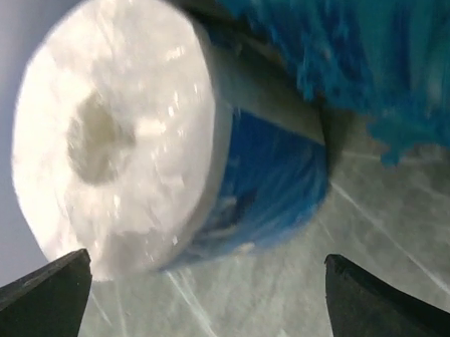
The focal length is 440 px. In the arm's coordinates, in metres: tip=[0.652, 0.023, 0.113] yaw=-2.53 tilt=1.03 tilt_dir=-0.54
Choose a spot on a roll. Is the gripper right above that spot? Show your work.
Roll: at (170, 175)
Spot straight below the gripper: (311, 248)
Offset right in the image ~ -0.005 m
Offset up in the image ~ 0.029 m
Image right, in the arm's axes = (cos(yaw), sin(yaw)) = (cos(-2.53), sin(-2.53)) = (-0.819, -0.574)
Image up, in the arm's axes = (-sin(yaw), cos(yaw)) = (0.574, -0.819)
Move = offset right * image right + offset up * image up = -0.005 * (-0.819, -0.574) + 0.029 * (0.574, -0.819) = (0.021, -0.021) m
New position = tip + move = (0.652, 0.023) + (0.021, -0.021) = (0.673, 0.002) m
Distance to move = sqrt(0.021**2 + (-0.021)**2) = 0.030 m
Lined up (within 0.02 m)? 0.030 >= 0.02, so no
